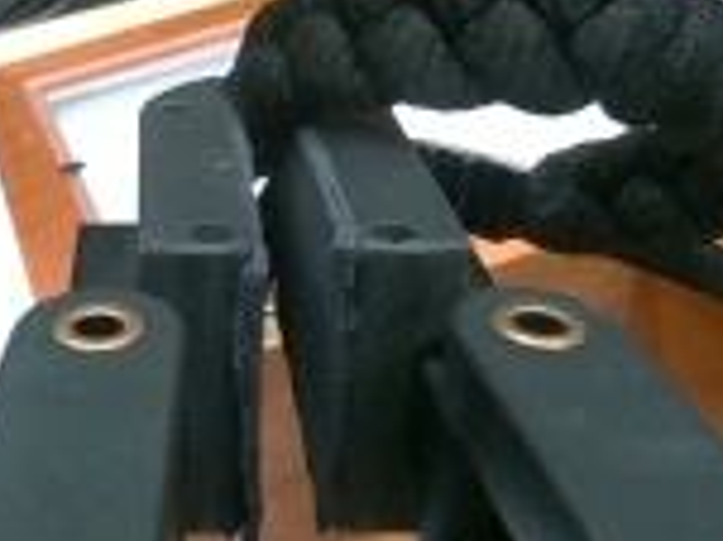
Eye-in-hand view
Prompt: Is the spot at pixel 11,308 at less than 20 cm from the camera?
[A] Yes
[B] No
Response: [B]

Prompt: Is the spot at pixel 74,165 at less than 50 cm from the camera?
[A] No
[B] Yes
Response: [B]

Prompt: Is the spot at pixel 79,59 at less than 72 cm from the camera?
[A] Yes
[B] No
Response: [A]

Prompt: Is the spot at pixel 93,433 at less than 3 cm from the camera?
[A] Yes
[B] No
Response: [B]

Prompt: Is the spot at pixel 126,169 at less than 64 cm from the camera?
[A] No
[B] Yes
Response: [B]

